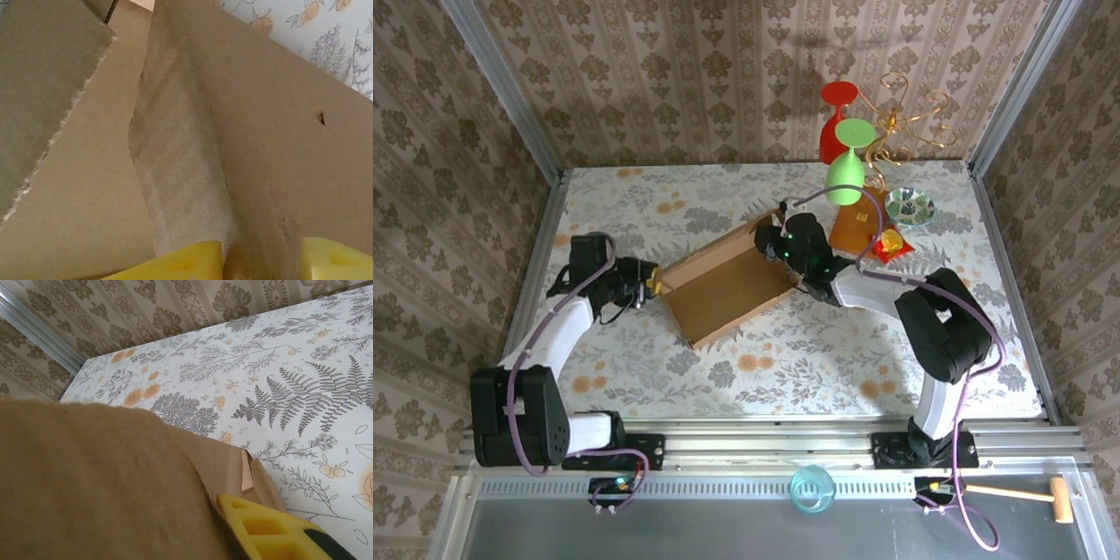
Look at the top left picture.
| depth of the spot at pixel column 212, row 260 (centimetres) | 8.7 |
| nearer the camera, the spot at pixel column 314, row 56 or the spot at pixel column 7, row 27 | spot at pixel column 7, row 27 |
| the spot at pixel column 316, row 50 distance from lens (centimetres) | 28.8 |
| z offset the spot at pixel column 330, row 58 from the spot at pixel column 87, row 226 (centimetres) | 6.1 |
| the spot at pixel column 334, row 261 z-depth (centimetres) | 8.0 |
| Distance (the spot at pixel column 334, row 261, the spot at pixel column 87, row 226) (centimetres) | 18.7 |
